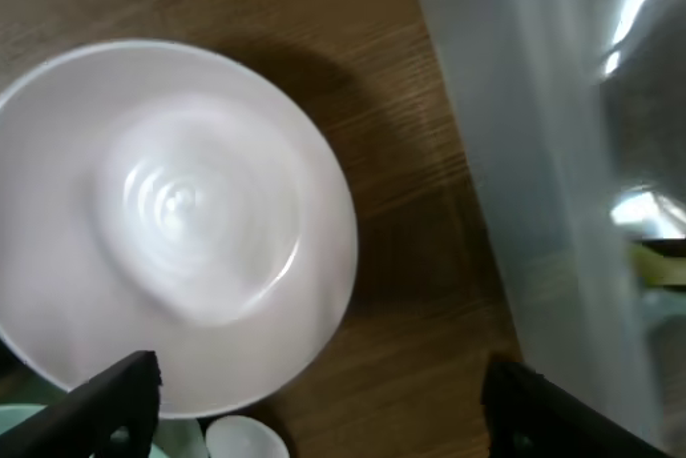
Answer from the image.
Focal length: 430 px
What is the current distance between the fingertips and the white bowl at (157, 225)? Round it. -> Approximately 11 centimeters
